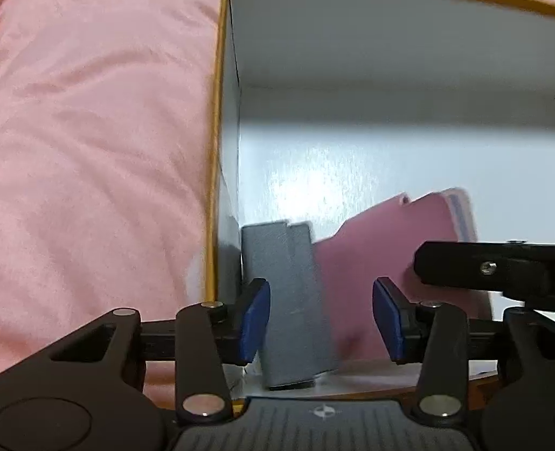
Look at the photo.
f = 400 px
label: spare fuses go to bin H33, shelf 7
Give the depth of point (546, 221) relative to the camera. (in centimeters) Roughly is fine. Tell me briefly. Answer: Roughly 25 cm from the viewpoint.
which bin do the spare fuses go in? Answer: H33
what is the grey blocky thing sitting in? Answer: an open box with a white interior
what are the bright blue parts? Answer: gripper fingertips
What is the direct line distance between point (532, 153) and the pink bed cover at (51, 155) (centimeters)? Roughly is fine. Tell me briefly. Answer: Around 32 cm, point to point.
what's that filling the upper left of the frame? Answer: wrinkled pink fabric
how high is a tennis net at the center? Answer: 3 ft (0.914 m)
